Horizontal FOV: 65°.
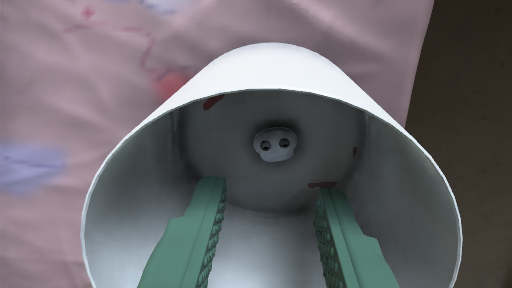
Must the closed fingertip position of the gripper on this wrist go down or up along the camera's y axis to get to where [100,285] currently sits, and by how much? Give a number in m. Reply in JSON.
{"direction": "down", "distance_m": 0.024}

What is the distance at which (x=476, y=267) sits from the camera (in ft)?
3.676

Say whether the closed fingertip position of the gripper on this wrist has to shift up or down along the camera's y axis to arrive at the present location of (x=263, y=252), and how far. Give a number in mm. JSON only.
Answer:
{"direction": "down", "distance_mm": 32}

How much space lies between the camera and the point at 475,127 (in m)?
0.949

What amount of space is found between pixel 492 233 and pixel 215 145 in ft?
3.596

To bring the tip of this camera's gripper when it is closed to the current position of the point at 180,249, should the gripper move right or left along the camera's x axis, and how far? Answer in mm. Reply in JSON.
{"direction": "left", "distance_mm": 27}

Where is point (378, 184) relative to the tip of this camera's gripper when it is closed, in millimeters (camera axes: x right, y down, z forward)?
(51, -5, 21)

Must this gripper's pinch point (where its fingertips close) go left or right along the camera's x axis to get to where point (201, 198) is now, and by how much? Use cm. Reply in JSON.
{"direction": "left", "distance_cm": 2.5}

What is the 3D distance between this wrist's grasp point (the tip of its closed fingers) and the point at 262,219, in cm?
6.7

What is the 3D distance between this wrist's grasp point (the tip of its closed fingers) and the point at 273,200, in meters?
0.066

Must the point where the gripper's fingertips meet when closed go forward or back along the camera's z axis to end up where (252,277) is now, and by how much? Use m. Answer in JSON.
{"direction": "forward", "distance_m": 0.027}

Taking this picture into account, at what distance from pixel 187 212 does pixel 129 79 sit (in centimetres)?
9.9

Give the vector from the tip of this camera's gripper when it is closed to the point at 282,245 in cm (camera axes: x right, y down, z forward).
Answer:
(0.8, 3.0, 4.5)

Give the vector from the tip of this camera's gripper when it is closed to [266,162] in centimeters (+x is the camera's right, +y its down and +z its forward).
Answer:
(0.0, -1.3, 5.5)

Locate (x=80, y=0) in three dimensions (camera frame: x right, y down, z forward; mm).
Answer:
(-82, -67, 190)

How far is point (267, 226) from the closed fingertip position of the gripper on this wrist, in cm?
6.3

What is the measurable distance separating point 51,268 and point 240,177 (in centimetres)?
14.2

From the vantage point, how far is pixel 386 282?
10.5cm

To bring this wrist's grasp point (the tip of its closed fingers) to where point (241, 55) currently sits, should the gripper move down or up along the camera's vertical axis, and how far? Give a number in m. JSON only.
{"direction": "up", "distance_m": 0.058}

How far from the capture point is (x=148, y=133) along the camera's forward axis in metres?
0.155
